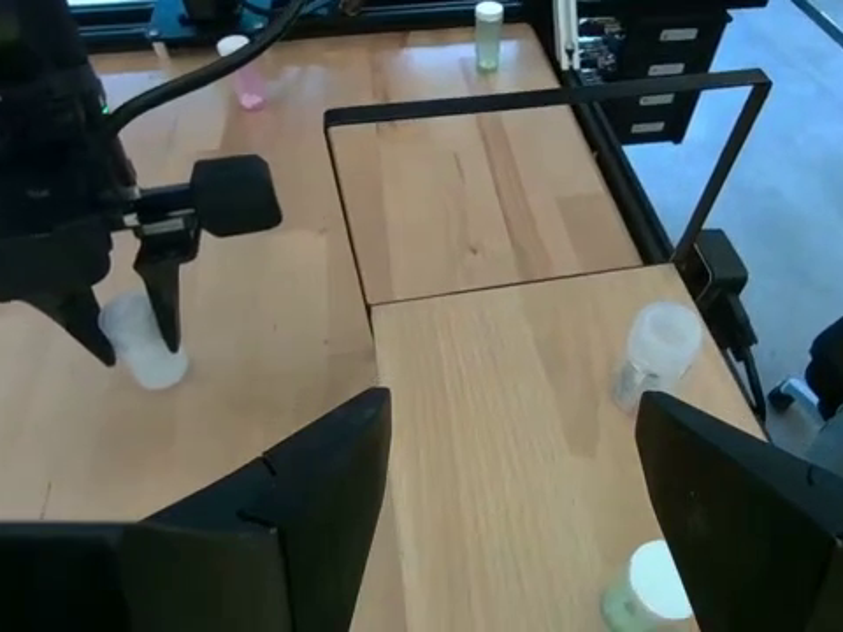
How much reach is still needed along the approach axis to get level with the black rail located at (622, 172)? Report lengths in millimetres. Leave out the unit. 413
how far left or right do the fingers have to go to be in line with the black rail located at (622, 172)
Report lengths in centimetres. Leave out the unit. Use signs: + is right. 12.5
